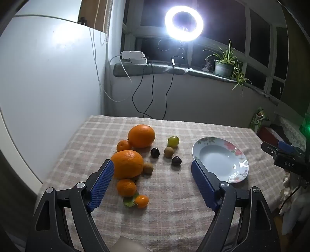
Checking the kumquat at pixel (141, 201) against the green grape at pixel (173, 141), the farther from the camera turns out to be the green grape.
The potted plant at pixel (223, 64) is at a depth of 62.5 centimetres.
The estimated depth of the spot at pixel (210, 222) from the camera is 15.8 centimetres.
